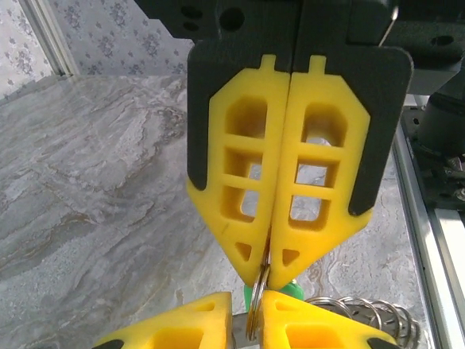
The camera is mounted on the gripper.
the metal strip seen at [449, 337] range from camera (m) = 0.23
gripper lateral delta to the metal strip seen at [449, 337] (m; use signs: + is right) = +0.15
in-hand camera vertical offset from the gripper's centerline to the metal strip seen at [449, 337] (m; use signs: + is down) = +0.12
